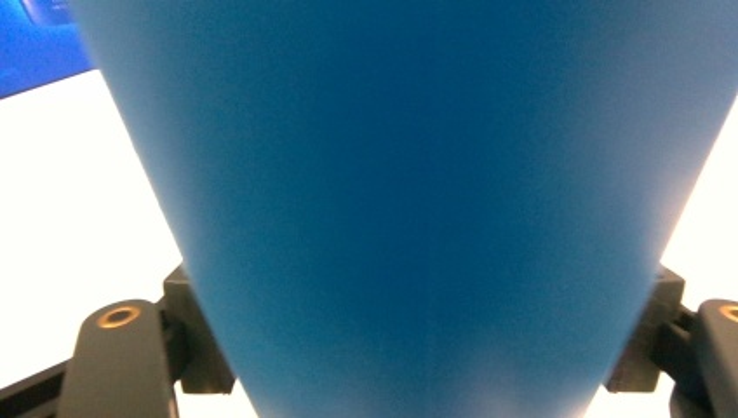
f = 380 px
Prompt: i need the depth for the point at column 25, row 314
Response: Approximately 146 mm

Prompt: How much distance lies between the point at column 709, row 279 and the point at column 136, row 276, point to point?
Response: Approximately 223 mm

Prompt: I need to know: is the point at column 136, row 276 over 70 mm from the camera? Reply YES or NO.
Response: YES

